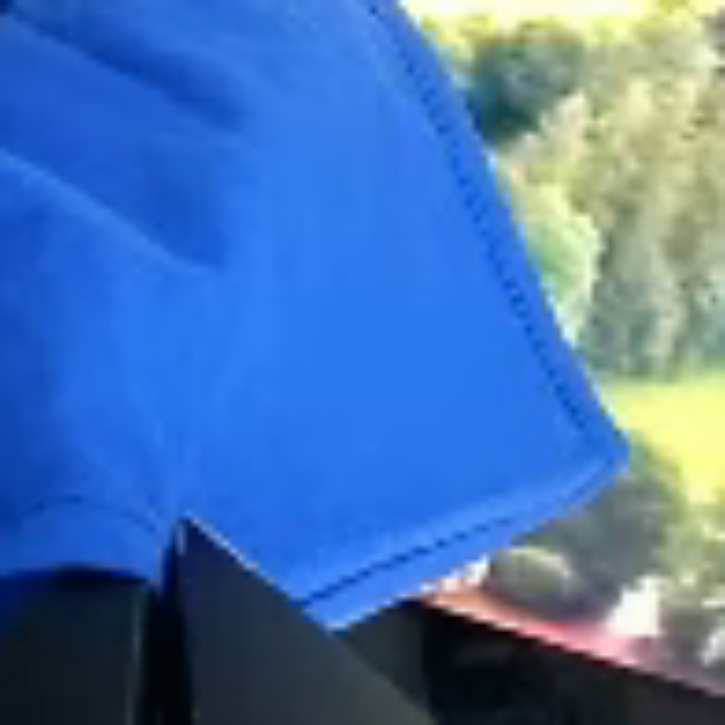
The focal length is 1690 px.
**Question:** Based on this photo, what's the distance between the spot at pixel x=662, y=447 and the spot at pixel x=417, y=625, in meters? A rough figure will do. Number only.
**Answer:** 0.07

**Question:** So how far away from us is the spot at pixel x=417, y=625 in this picture, in meters? A rough figure will do. Number only.
**Answer:** 0.39

**Question:** Estimate depth: the spot at pixel x=662, y=447. I need it in meters. A rough figure will do. Number only.
**Answer:** 0.38

**Question:** How far apart, point to point, are the spot at pixel x=632, y=299 and the spot at pixel x=565, y=647, in meters? A rough figure will do. Number only.
**Answer:** 0.08

**Question:** Say the depth of the spot at pixel x=713, y=144. I need it in meters. A rough figure will do. Number only.
**Answer:** 0.37

**Question:** Where along the depth axis is the spot at pixel x=632, y=299, counting from the camera, in meters? A rough figure will do. Number only.
**Answer:** 0.38

